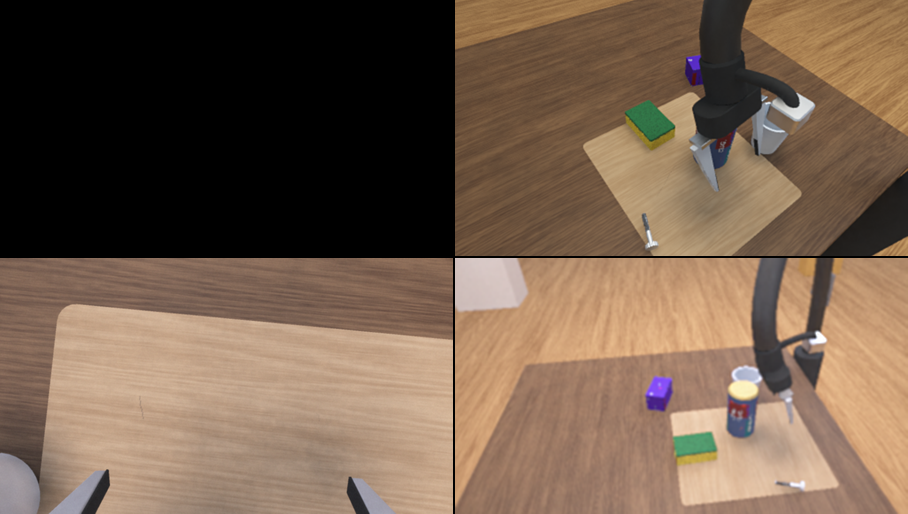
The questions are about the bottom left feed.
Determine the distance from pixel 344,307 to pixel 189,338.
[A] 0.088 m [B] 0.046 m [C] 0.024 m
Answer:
[A] 0.088 m
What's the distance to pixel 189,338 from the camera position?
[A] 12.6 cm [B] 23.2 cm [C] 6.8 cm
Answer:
[B] 23.2 cm
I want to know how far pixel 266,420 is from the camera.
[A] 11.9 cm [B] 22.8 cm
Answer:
[B] 22.8 cm
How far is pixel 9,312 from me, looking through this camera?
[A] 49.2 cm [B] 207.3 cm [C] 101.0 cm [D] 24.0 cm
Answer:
[D] 24.0 cm
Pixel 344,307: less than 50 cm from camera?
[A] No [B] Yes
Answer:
[B] Yes
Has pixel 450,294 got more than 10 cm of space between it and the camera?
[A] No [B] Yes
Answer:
[B] Yes
